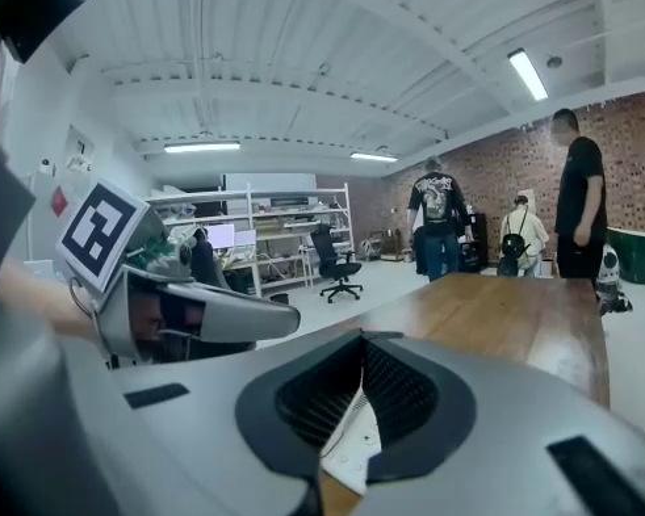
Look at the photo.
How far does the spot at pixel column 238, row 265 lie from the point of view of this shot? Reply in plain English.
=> The spot at pixel column 238, row 265 lies at roughly 240 centimetres from the camera.
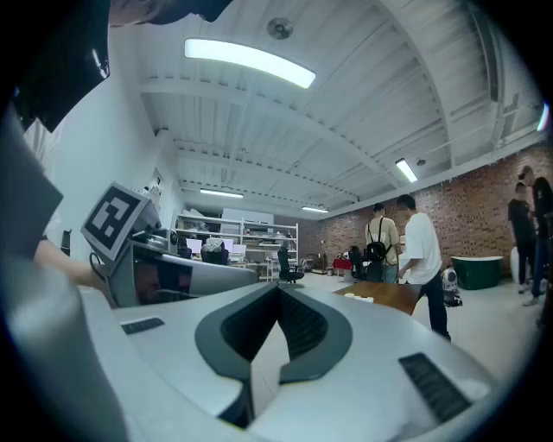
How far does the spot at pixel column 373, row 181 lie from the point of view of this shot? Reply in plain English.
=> The spot at pixel column 373, row 181 lies at roughly 315 centimetres from the camera.
